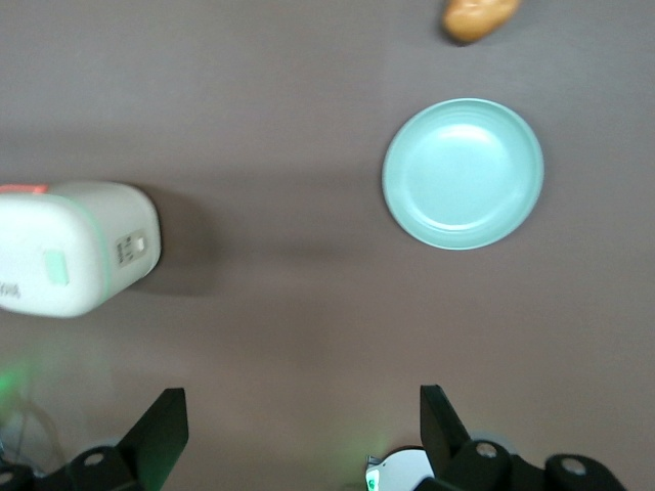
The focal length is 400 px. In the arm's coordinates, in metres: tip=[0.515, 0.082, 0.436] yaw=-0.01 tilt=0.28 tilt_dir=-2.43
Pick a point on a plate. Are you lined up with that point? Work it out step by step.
Plate: at (463, 173)
Going straight down, the gripper lands at: (389, 193)
Offset right in the picture ≈ 0.097 m
Offset up in the picture ≈ 0.027 m
Picture right, in the arm's axes = (cos(yaw), sin(yaw)) = (cos(-0.01), sin(-0.01)) = (1.000, -0.010)
Picture up, in the arm's axes = (-sin(yaw), cos(yaw)) = (0.010, 1.000)
Move = offset right × picture right + offset up × picture up = 0.097 × (1.000, -0.010) + 0.027 × (0.010, 1.000) = (0.097, 0.026) m
New position = tip + move = (0.515, 0.082) + (0.097, 0.026) = (0.612, 0.108) m
Distance to move = √(0.097² + 0.026²) = 0.100 m
Lined up (within 0.02 m)? 0.100 ≥ 0.02, so no
